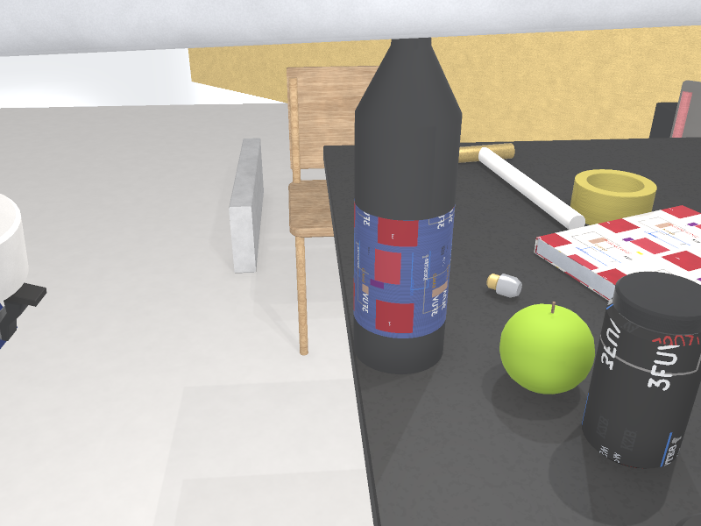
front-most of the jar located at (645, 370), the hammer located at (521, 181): The jar.
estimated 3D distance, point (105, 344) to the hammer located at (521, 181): 169.9 cm.
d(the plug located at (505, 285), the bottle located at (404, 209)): 23.7 cm.
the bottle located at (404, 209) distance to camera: 53.6 cm.
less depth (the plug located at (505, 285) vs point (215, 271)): The plug located at (505, 285).
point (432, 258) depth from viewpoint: 56.3 cm.
